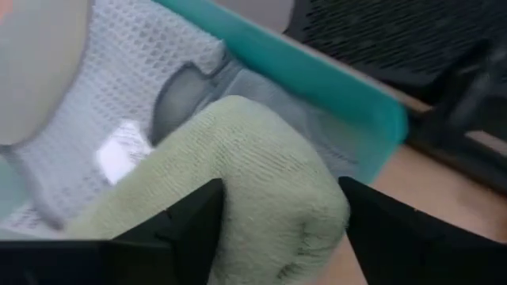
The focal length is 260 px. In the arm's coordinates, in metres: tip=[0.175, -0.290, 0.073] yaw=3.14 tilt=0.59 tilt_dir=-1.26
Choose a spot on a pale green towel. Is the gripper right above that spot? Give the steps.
Pale green towel: at (261, 190)
Where the gripper would land: (279, 187)
Gap right in the image ≈ -0.006 m
Gap up in the image ≈ -0.001 m
Image right, in the arm's axes = (cos(yaw), sin(yaw)) = (cos(3.14), sin(3.14)) = (-1.000, 0.002)
Image up, in the arm's axes = (-sin(yaw), cos(yaw)) = (-0.002, -1.000)
Move = gap right × image right + gap up × image up = -0.006 × (-1.000, 0.002) + (-0.001) × (-0.002, -1.000) = (0.006, 0.001) m
Target = tip + move = (0.175, -0.290) + (0.006, 0.001) = (0.181, -0.289) m
Length of the move = √(0.006² + 0.001²) = 0.006 m
Lined up (within 0.02 m)? 0.006 < 0.02, so yes
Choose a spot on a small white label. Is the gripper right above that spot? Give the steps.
Small white label: at (123, 150)
Where the gripper would land: (279, 187)
Gap right in the image ≈ -0.117 m
Gap up in the image ≈ 0.029 m
Image right, in the arm's axes = (cos(yaw), sin(yaw)) = (cos(3.14), sin(3.14)) = (-1.000, 0.002)
Image up, in the arm's axes = (-sin(yaw), cos(yaw)) = (-0.002, -1.000)
Move = gap right × image right + gap up × image up = -0.117 × (-1.000, 0.002) + 0.029 × (-0.002, -1.000) = (0.117, -0.029) m
Target = tip + move = (0.175, -0.290) + (0.117, -0.029) = (0.292, -0.319) m
Length of the move = √(0.117² + (-0.029)²) = 0.121 m
Lined up (within 0.02 m)? 0.121 ≥ 0.02, so no
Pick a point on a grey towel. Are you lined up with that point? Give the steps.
Grey towel: at (127, 87)
Where the gripper would land: (279, 187)
Gap right in the image ≈ -0.121 m
Gap up in the image ≈ 0.078 m
Image right, in the arm's axes = (cos(yaw), sin(yaw)) = (cos(3.14), sin(3.14)) = (-1.000, 0.002)
Image up, in the arm's axes = (-sin(yaw), cos(yaw)) = (-0.002, -1.000)
Move = gap right × image right + gap up × image up = -0.121 × (-1.000, 0.002) + 0.078 × (-0.002, -1.000) = (0.121, -0.078) m
Target = tip + move = (0.175, -0.290) + (0.121, -0.078) = (0.296, -0.368) m
Length of the move = √(0.121² + (-0.078)²) = 0.144 m
Lined up (within 0.02 m)? 0.144 ≥ 0.02, so no
